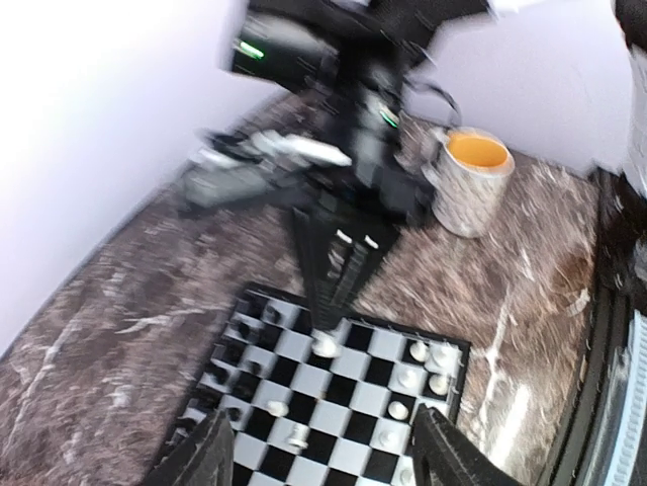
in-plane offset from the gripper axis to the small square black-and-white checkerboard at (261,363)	Left: 62 millimetres, down: 178 millimetres.
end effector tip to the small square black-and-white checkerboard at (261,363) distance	285 millimetres.
